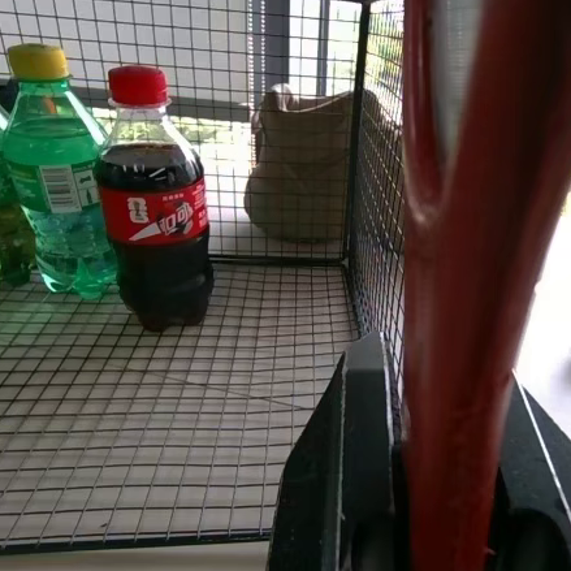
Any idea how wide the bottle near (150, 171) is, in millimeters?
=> 55 mm.
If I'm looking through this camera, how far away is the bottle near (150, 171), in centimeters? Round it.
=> 28 cm.
